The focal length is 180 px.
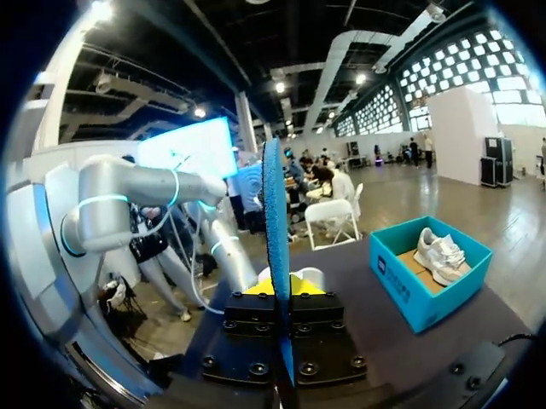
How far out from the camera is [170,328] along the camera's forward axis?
125.0 centimetres

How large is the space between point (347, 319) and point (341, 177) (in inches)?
71.83

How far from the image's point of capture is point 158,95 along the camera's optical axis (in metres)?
3.715

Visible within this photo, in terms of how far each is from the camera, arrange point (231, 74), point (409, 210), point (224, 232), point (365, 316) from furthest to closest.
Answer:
point (231, 74) → point (409, 210) → point (224, 232) → point (365, 316)

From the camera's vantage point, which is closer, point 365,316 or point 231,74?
point 365,316

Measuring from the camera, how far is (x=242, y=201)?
3286 millimetres

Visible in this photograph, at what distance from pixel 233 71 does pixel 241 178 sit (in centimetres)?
423.1

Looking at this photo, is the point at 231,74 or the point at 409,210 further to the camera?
the point at 231,74

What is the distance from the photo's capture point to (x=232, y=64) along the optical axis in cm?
403.4

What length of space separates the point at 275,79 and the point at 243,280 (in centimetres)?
681.6

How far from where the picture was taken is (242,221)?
3.711 meters

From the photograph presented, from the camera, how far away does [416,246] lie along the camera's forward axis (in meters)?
0.597

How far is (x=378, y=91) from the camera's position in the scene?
5858 mm

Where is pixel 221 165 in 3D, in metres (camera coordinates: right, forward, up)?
(-0.648, 1.711, 0.446)

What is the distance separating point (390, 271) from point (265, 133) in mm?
7283

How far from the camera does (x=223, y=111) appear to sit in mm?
5801

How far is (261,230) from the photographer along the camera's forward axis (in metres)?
3.516

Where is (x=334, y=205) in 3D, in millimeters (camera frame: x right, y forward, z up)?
(439, 1545, 33)

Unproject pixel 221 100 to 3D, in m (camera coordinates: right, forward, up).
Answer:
(-2.363, 5.485, 4.034)

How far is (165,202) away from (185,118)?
665.9 centimetres

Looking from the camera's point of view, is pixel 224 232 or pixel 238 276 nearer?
pixel 238 276

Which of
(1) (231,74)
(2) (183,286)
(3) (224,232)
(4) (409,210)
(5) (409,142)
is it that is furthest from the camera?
(5) (409,142)

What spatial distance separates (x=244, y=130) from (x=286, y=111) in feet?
7.275
